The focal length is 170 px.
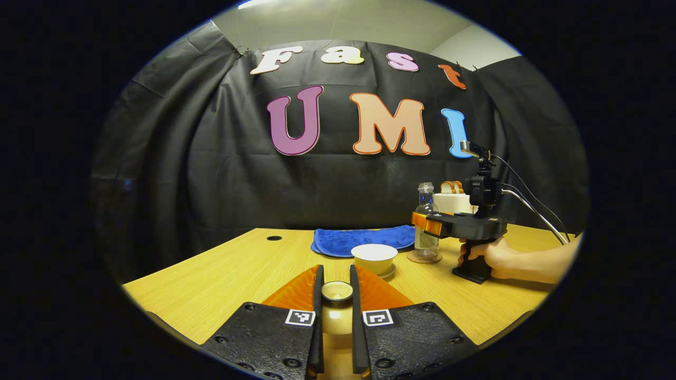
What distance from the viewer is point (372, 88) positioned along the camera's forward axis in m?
0.64

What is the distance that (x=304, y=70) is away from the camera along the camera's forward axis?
25.30 inches

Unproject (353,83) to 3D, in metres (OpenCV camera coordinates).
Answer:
(0.077, -0.604, 0.644)

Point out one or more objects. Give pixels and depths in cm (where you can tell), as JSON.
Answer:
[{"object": "small glazed teacup lid", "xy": [336, 291]}, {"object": "white lidless teacup", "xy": [374, 257], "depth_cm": 27.8}, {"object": "light wooden tabletop", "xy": [227, 274], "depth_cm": 25.8}, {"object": "clear glass water bottle", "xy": [426, 243]}]

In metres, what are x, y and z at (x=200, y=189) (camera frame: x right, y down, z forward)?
(-0.592, -0.021, 0.557)

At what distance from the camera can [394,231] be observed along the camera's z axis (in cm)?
51.9

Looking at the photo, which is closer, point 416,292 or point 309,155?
point 416,292

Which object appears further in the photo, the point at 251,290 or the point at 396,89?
the point at 396,89

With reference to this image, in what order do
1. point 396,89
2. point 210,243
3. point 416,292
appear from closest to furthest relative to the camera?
point 416,292, point 210,243, point 396,89

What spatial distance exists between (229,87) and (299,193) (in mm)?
773

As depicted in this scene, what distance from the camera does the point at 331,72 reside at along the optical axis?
64.3 cm

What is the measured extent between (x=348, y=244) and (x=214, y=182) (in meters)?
0.62

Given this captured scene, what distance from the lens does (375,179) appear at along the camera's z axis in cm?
67.0

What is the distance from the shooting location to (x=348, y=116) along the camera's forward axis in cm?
64.7

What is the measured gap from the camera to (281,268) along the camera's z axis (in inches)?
12.78

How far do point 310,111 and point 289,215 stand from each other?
49.3cm

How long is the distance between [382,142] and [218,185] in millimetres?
735

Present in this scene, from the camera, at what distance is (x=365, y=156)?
0.66 meters
